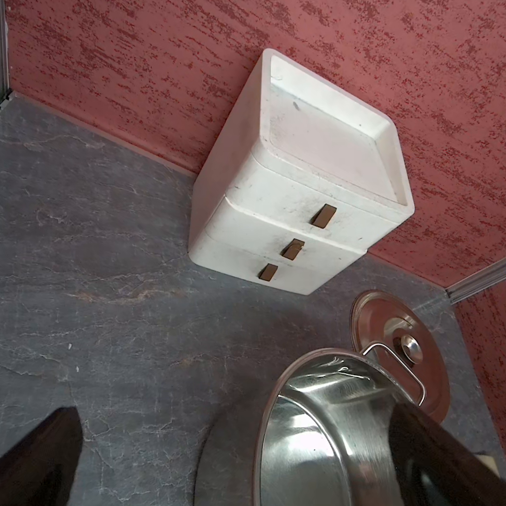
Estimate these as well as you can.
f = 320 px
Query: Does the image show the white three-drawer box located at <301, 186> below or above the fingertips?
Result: above
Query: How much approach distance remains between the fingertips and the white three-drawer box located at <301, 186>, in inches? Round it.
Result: 14
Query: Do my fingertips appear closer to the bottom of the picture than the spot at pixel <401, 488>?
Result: no
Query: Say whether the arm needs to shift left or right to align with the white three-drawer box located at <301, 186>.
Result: right
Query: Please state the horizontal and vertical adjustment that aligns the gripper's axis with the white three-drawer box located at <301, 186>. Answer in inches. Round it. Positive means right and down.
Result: [3, 2]
